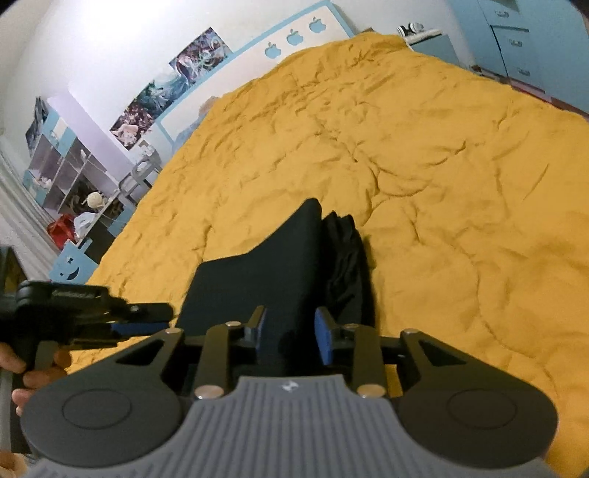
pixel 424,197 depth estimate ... 25.9 centimeters
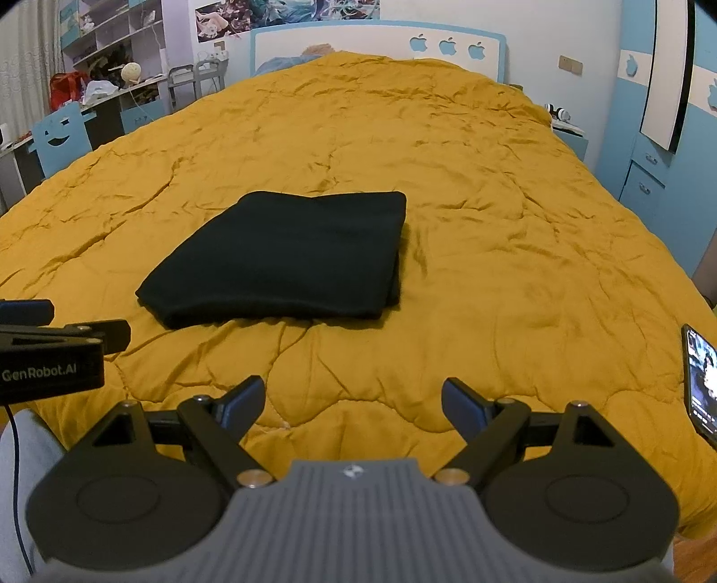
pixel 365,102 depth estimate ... 110.1 centimeters
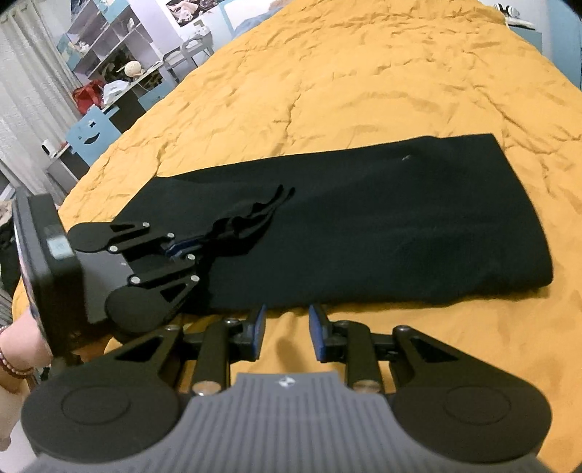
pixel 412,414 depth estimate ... 4.5 centimeters
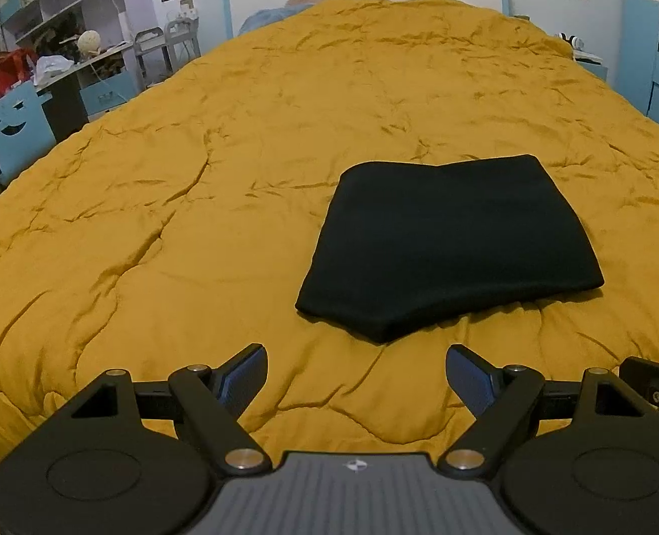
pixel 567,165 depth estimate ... 43.4 centimeters
